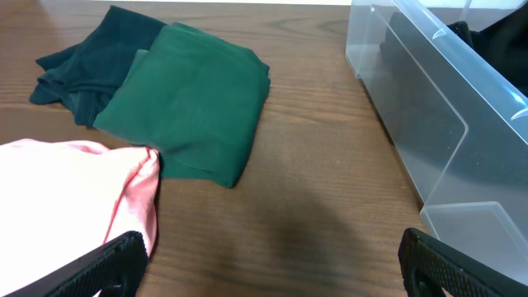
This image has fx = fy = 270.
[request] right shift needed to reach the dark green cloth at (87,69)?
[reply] No.
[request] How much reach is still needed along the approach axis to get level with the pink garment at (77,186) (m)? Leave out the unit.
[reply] 0.097
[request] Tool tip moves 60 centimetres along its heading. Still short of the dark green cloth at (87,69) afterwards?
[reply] No.
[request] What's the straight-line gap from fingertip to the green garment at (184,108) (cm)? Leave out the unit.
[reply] 17.4
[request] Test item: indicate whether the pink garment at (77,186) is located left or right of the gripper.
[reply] left
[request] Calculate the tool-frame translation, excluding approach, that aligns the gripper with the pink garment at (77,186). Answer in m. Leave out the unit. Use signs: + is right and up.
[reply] -0.142, -0.041
